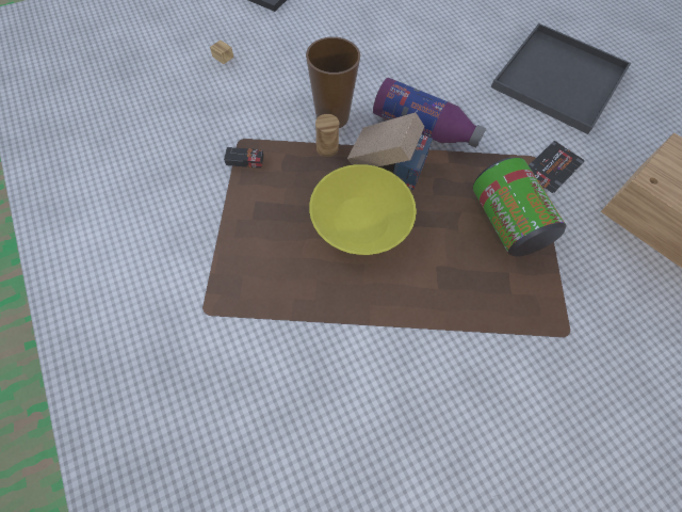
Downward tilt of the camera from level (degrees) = 63
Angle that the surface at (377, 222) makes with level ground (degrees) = 0
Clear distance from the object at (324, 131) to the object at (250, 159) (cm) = 7.8
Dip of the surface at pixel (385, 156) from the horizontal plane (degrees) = 90
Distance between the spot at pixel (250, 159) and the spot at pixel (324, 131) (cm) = 11.2
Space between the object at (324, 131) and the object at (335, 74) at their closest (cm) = 1.7
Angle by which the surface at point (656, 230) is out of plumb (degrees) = 0
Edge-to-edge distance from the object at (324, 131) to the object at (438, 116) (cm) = 7.0
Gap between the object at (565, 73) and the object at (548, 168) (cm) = 4.6
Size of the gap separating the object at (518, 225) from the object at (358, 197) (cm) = 8.5
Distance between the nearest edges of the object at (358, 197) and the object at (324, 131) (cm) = 5.0
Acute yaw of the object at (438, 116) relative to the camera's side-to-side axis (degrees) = 29
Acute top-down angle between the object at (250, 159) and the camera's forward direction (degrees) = 89
